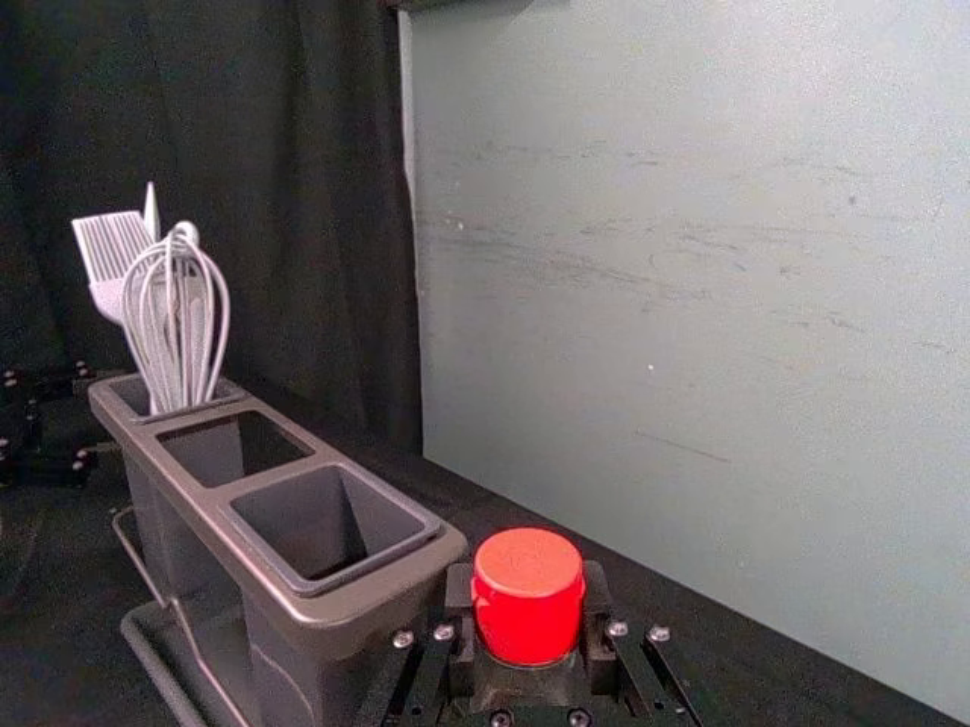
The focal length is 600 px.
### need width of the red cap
roughly 0.025 m

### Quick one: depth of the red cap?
The camera is 0.130 m from the red cap.

